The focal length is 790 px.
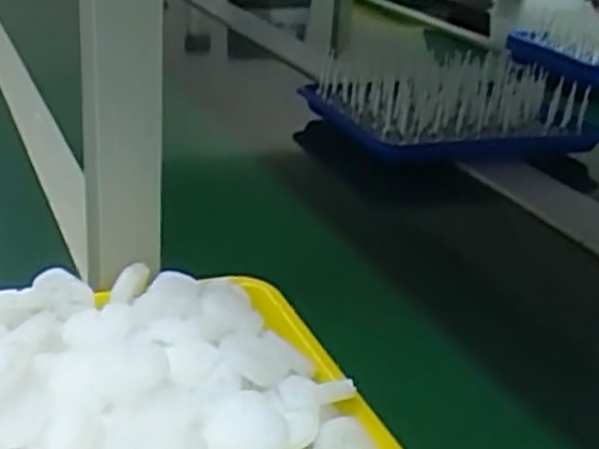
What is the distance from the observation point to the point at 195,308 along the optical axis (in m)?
0.44

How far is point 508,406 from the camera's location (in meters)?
1.02

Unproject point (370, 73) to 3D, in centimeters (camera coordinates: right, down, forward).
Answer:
(9.0, -19.1, 99.8)

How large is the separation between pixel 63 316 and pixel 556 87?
74.2 cm

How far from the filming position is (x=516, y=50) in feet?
4.55

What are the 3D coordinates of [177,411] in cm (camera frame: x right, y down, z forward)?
(-5.5, 8.4, 35.9)

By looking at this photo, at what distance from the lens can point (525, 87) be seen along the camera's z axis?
3.225 feet

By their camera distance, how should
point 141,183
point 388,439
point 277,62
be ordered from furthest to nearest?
point 277,62, point 141,183, point 388,439

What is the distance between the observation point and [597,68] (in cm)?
127.1

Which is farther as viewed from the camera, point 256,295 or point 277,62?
point 277,62

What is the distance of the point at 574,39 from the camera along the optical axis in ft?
4.69

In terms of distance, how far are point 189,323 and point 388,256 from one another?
61.5 centimetres

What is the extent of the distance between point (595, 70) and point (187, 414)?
43.67 inches

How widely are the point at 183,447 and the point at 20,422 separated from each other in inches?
2.71

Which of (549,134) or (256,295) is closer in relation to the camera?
(256,295)

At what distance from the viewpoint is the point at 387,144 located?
0.86m

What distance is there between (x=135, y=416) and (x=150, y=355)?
43 millimetres

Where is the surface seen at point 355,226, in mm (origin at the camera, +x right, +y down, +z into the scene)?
(72, 2, 1010)

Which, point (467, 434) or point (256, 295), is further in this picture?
point (467, 434)

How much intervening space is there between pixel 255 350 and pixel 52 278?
128mm

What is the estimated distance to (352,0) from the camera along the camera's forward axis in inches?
89.22

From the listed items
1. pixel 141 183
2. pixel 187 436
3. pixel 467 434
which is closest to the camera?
pixel 187 436

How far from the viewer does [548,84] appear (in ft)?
3.21
